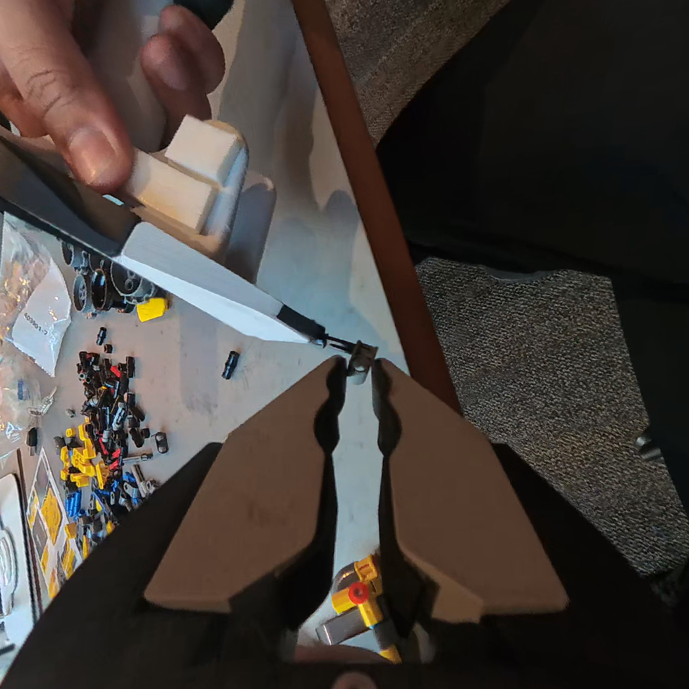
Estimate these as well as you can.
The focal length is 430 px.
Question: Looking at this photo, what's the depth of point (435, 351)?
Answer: 0.183 meters

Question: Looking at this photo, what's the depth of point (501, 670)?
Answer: 0.047 meters

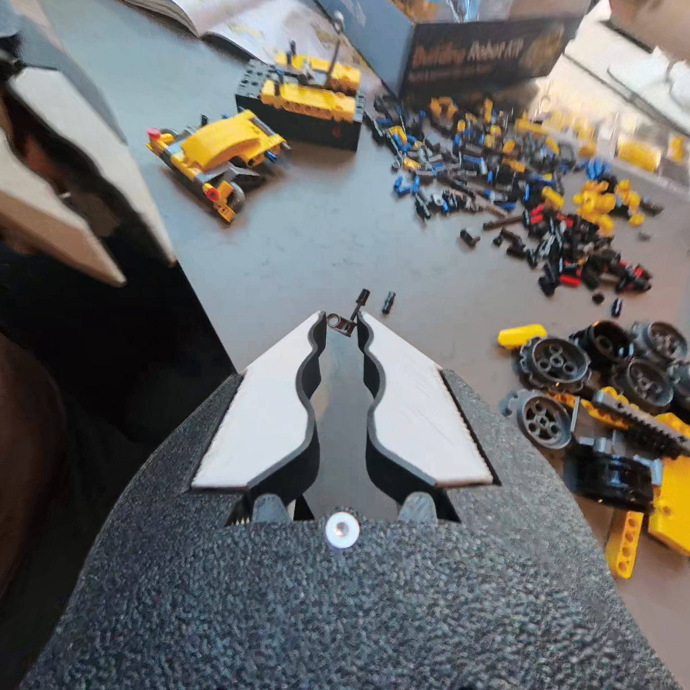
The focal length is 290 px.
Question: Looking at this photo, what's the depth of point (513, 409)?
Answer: 0.170 meters

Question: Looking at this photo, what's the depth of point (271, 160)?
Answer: 0.220 meters

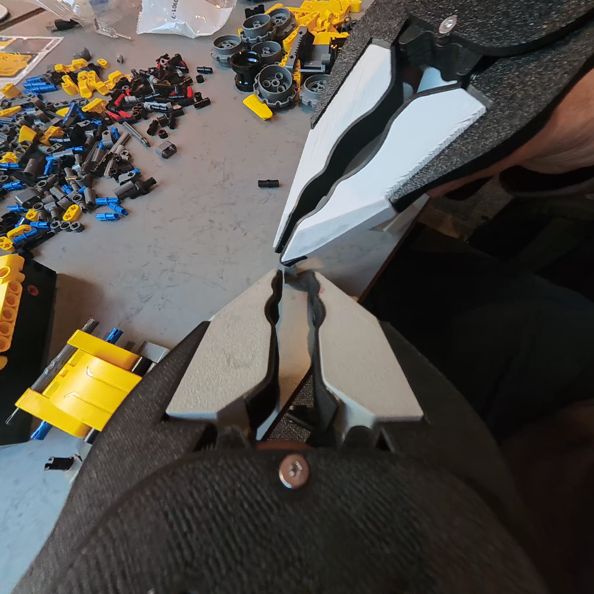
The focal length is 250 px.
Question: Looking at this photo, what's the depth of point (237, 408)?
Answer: 0.066 meters

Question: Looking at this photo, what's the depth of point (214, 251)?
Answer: 0.174 meters

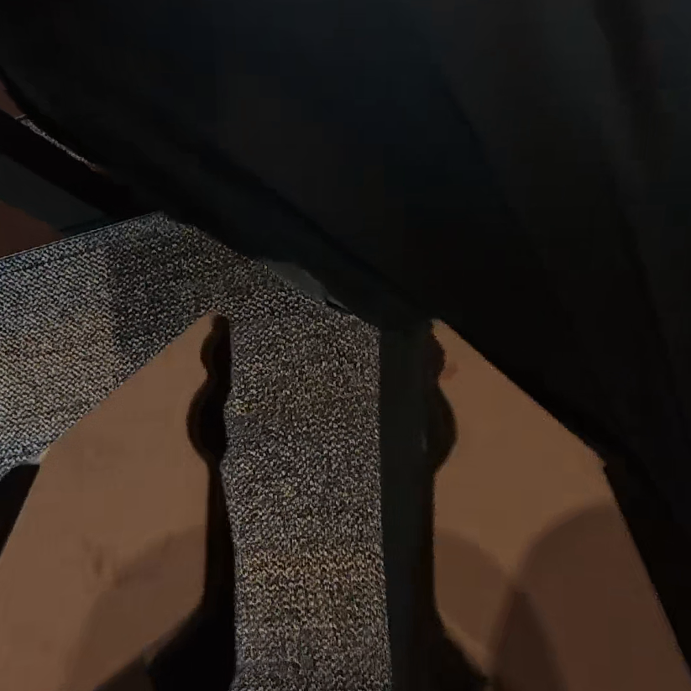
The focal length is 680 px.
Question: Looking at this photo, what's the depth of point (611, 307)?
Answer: 0.138 meters

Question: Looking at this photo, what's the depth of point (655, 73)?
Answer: 0.134 meters

